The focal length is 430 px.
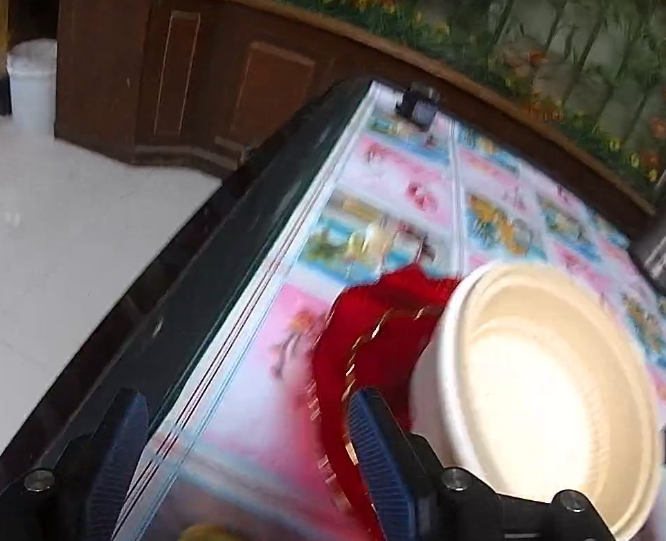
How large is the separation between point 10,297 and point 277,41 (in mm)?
1159

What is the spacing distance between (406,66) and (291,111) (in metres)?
0.439

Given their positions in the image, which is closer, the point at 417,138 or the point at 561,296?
the point at 561,296

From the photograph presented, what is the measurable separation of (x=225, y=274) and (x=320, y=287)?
6.6 cm

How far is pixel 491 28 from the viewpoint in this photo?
1.206m

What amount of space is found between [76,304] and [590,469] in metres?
1.171

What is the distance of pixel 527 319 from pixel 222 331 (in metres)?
0.169

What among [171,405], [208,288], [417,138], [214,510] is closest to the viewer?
[214,510]

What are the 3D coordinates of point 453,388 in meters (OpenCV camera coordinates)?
(0.043, 0.040, 0.143)

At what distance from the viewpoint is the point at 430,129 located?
25.44 inches

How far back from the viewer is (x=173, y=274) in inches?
9.95

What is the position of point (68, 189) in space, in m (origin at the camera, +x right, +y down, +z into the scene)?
(-0.921, -0.300, 1.289)

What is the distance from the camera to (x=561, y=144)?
1.282 metres

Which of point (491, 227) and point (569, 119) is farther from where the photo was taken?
point (569, 119)

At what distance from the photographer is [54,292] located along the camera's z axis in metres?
0.997

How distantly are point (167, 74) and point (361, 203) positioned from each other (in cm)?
127.1

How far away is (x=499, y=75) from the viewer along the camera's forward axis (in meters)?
1.284

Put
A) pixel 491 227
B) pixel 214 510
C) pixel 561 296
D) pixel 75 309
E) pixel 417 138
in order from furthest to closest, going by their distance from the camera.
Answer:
pixel 75 309, pixel 417 138, pixel 491 227, pixel 561 296, pixel 214 510

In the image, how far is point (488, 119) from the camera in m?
1.303

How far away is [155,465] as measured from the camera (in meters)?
0.162

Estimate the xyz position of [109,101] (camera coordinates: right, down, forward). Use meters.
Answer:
(-0.795, -0.643, 1.336)

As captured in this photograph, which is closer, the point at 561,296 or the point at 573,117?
the point at 561,296

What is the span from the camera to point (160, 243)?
4.217ft
